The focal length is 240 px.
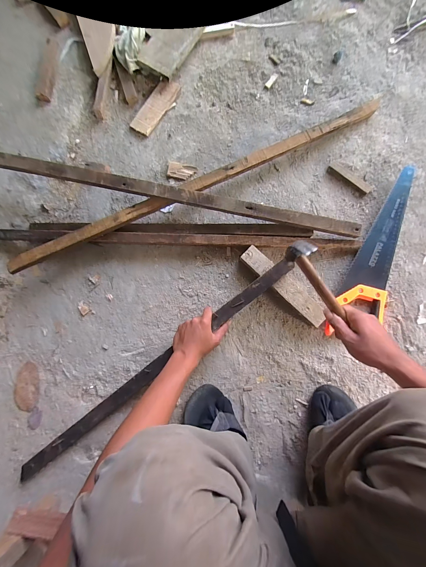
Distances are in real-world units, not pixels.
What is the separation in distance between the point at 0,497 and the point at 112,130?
3.239 feet

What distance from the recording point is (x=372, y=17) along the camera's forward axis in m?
0.658

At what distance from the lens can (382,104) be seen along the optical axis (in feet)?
2.035

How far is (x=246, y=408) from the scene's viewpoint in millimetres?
572

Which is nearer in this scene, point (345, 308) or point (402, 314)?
point (345, 308)

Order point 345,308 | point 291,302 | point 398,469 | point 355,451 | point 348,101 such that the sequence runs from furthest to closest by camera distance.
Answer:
point 348,101
point 291,302
point 345,308
point 355,451
point 398,469

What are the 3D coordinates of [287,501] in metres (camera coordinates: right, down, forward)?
(0.164, 0.480, 0.521)

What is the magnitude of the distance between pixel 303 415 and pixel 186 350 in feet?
1.054

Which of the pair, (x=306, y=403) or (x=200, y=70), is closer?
(x=306, y=403)

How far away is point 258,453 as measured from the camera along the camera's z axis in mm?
548

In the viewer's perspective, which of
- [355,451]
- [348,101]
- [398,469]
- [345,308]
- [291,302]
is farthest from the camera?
[348,101]

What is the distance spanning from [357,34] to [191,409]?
108.4 cm

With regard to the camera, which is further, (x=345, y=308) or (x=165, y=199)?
(x=165, y=199)

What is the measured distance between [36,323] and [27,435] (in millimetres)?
268

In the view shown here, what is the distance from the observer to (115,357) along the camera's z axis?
594mm

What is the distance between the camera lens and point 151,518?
0.502ft

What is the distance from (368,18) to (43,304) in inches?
46.59

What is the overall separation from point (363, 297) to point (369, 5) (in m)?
0.819

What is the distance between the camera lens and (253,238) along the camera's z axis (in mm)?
574

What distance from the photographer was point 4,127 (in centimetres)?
66.2

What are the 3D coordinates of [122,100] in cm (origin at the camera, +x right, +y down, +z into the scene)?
(-26.4, -53.4, 69.0)

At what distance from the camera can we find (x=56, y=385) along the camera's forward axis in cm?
59.0

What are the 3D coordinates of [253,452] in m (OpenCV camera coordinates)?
(0.094, 0.392, 0.549)
